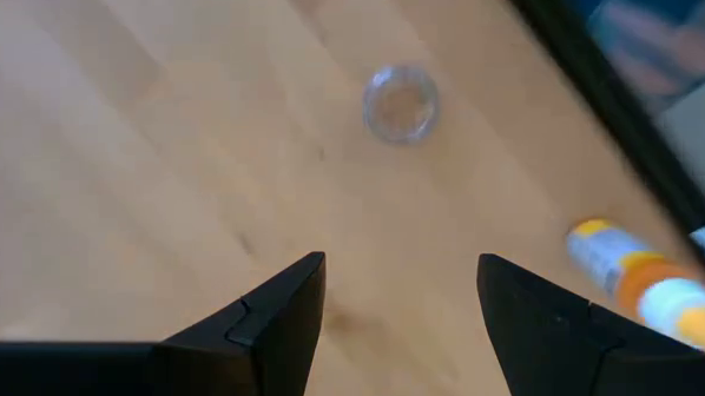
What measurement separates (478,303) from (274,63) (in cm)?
21.5

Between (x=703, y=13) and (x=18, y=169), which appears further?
(x=18, y=169)

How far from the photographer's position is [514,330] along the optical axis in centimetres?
8.2

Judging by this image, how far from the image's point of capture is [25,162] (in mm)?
292

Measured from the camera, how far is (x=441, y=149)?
24.7 cm

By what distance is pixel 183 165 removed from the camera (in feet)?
0.90

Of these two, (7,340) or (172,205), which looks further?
(7,340)

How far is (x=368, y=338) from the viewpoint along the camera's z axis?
0.28 metres

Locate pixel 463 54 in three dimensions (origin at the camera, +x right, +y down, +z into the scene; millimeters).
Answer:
(69, -88, 233)

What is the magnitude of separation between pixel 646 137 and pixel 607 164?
0.03m

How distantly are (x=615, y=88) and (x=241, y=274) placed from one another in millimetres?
279

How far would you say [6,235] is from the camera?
1.016 ft

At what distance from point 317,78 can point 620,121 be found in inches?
7.49

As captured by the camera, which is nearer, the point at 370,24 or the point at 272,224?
the point at 370,24

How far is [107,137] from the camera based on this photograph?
0.911 feet

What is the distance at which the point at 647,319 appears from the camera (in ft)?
0.55

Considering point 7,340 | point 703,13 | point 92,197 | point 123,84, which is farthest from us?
point 7,340

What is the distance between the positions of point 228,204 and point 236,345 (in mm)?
230

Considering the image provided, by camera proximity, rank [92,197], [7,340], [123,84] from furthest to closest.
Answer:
[7,340], [92,197], [123,84]

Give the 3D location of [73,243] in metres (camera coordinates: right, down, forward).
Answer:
(-0.218, 0.036, 0.303)

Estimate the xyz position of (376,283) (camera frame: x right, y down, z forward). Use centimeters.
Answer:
(1.8, 6.2, 27.4)

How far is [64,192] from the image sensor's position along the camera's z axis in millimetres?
293
